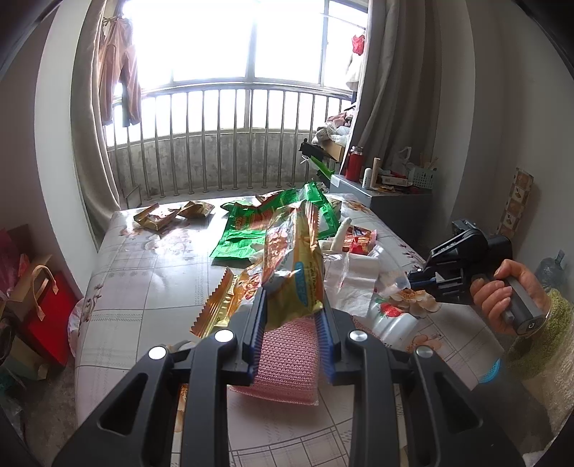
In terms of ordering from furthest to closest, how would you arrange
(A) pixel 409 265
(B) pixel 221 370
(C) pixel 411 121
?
(C) pixel 411 121
(A) pixel 409 265
(B) pixel 221 370

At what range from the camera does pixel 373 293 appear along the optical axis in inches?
8.92

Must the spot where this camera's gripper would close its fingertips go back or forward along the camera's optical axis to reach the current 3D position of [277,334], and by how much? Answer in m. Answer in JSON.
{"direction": "forward", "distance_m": 0.084}

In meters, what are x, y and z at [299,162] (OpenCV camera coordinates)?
(0.118, -0.804, 2.146)

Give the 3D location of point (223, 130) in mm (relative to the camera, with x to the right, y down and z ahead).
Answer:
(-584, -1012, 1773)

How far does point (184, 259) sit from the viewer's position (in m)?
0.36

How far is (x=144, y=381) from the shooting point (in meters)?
0.05

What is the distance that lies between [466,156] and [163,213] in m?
1.49

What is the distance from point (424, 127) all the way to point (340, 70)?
1313mm

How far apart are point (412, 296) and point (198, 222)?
459mm

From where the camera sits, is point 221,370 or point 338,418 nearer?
point 221,370

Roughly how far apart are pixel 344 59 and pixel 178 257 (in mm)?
2475

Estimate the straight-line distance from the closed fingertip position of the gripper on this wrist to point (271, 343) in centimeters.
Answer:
10.0

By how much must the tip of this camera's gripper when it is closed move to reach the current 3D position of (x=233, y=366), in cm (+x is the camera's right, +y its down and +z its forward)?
(-1.8, 0.7, -6.7)

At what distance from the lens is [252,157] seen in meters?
1.99

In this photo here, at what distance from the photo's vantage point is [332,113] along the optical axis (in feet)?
6.33

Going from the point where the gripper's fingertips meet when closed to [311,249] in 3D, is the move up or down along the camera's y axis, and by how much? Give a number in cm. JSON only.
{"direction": "up", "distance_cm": 3.1}

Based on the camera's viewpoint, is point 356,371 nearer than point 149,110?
Yes

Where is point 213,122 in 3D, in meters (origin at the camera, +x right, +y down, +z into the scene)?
(-0.668, -1.074, 1.702)

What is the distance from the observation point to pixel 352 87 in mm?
1666

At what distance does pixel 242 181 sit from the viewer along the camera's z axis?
2096mm

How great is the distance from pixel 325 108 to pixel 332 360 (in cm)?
230.8

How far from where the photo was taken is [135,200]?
1.62 metres

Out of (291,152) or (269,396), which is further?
(291,152)

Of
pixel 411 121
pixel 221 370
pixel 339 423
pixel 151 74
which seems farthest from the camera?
pixel 151 74

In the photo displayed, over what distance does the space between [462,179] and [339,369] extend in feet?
4.74

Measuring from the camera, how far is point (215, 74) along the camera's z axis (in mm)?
1539
